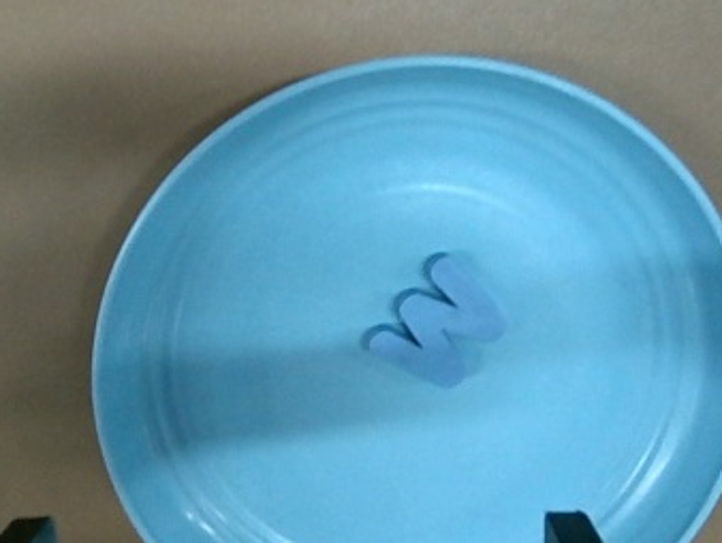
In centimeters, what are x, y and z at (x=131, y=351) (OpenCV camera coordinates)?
(-6.9, 2.4, 24.9)

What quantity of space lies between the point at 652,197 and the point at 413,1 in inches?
3.63

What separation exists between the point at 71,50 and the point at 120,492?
13.3cm

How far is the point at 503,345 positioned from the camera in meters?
0.267

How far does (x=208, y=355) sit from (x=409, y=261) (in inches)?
2.75

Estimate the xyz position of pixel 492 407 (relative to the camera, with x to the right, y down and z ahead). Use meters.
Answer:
(0.043, 0.044, 0.272)

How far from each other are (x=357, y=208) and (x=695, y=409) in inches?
4.92

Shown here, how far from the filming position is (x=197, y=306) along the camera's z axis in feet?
0.841

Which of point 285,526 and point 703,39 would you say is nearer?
point 703,39

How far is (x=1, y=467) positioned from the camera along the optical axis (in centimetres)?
27.7

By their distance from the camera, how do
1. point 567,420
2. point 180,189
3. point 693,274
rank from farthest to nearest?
point 567,420 → point 693,274 → point 180,189

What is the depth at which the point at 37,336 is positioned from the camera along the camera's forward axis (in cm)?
26.5

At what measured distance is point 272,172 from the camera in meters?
0.244

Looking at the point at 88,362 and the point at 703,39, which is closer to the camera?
the point at 703,39

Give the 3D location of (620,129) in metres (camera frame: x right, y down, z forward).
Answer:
(0.073, -0.040, 0.230)

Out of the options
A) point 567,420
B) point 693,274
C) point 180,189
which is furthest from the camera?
point 567,420

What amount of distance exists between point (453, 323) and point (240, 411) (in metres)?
0.074

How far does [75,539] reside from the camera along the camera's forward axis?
0.285 m

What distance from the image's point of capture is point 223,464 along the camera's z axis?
0.891 feet

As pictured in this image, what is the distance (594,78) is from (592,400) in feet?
0.340

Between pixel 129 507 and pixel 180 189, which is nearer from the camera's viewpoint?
pixel 180 189

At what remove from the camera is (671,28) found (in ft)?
0.808

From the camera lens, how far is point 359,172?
0.249 meters
